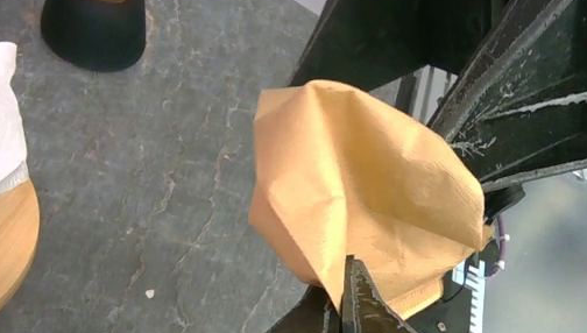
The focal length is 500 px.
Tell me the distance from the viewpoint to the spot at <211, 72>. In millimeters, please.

557

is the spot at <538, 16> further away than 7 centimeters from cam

yep

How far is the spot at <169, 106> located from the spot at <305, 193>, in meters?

0.414

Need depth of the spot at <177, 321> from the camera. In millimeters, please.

383

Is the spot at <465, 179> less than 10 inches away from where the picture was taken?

yep

